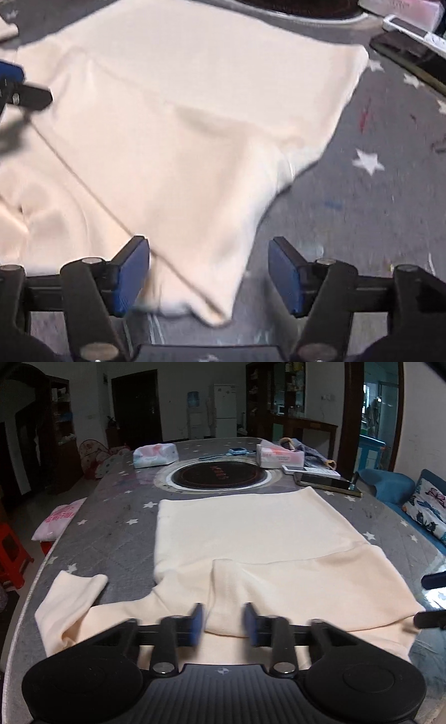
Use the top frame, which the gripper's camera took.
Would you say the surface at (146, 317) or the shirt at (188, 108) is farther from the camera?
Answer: The shirt at (188, 108)
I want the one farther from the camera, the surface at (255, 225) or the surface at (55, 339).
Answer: The surface at (255, 225)
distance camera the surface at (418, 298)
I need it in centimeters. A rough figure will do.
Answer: 7 centimetres
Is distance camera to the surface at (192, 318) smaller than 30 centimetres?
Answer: Yes
